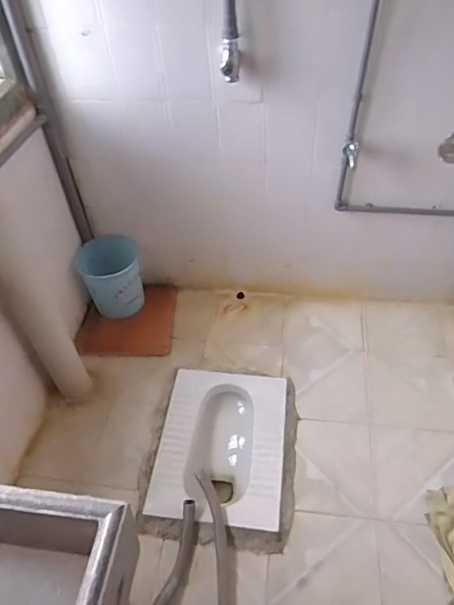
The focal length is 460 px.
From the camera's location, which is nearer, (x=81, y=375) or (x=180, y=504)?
(x=180, y=504)

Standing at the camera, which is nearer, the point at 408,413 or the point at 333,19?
the point at 333,19

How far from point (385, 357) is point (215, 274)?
0.765m

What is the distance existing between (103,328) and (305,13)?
1266 mm

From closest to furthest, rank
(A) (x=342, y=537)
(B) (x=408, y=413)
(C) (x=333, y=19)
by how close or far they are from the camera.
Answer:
(C) (x=333, y=19) → (A) (x=342, y=537) → (B) (x=408, y=413)

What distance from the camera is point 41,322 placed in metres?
1.521

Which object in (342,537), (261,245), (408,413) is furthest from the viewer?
(261,245)

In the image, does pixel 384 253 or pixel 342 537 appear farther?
pixel 384 253

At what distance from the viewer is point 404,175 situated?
4.947ft

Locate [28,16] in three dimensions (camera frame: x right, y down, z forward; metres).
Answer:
(-0.552, -0.796, 1.285)

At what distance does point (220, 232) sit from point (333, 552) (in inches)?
46.13

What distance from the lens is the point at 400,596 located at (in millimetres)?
1224

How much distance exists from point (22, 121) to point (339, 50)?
3.072 feet

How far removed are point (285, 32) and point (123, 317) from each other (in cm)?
114.9

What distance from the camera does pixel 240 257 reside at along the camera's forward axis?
191.3 centimetres

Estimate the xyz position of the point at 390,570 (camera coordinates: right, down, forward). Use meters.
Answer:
(0.446, 0.734, 1.267)

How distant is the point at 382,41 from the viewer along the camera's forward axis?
1.268 meters

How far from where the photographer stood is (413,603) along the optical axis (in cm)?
121.1

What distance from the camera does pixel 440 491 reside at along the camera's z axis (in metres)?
1.408

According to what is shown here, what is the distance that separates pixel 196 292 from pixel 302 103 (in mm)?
916

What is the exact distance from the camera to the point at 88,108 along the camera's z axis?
4.958 ft

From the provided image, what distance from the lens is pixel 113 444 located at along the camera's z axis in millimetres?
1604

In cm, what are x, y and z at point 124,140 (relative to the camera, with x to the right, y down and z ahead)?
(-35.3, -55.7, 159.6)
